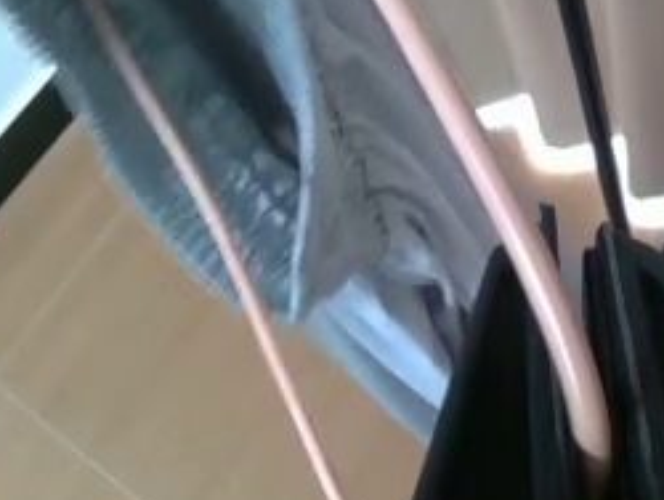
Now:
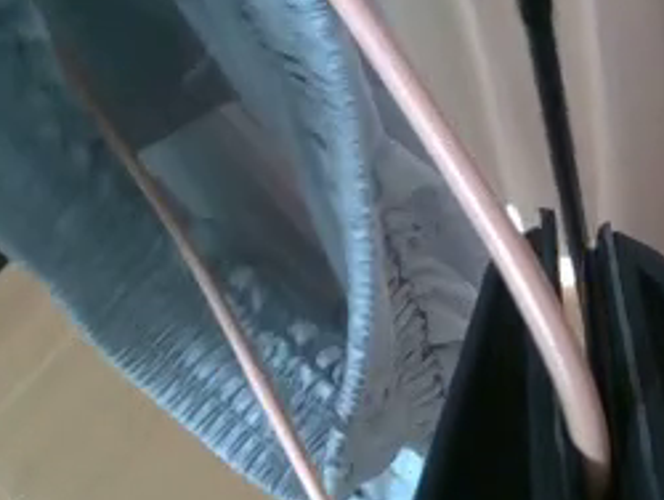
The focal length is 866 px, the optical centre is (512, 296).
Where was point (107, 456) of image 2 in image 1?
[134, 375]
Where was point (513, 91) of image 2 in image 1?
out of view
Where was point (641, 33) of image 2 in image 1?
out of view
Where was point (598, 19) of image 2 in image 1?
out of view
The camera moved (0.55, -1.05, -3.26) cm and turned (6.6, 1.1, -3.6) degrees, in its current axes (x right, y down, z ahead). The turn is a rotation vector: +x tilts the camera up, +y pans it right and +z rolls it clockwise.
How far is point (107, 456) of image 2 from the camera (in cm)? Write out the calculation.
In image 1: (134, 375)
Lens distortion: small
Corrected for the turn = (134, 375) rotated by (-6.6, -1.1, 3.6) degrees = (100, 453)
Shift in x = 100 − 107 = -7 px, too small to triangulate
Depth by eye ≈ 133.6 cm
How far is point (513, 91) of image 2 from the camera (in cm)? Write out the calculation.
In image 1: out of view, so can't triangulate
Depth by eye ≈ 95.6 cm
